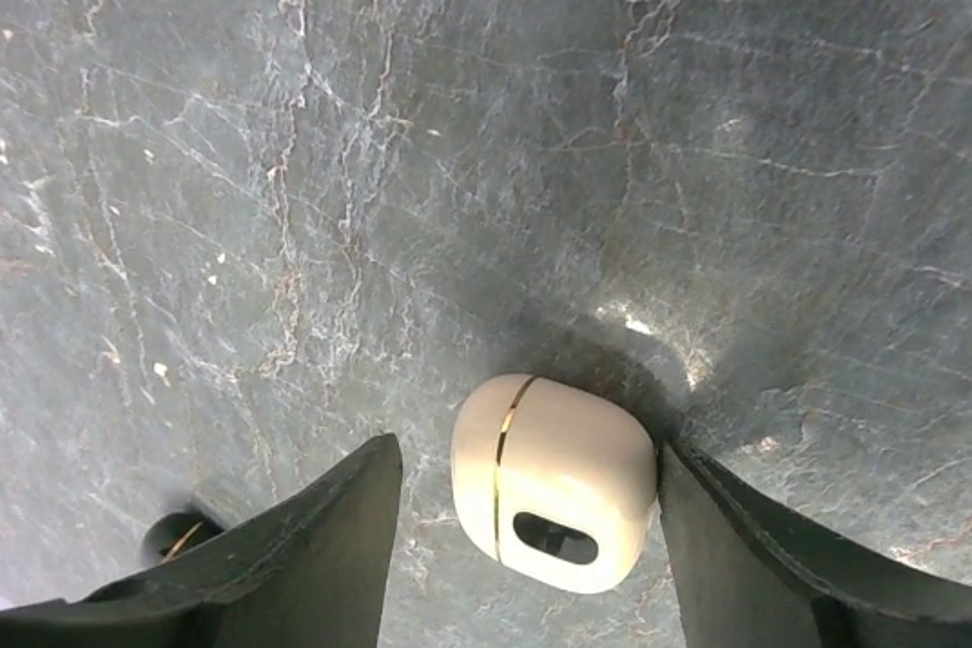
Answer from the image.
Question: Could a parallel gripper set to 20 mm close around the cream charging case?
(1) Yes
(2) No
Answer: 2

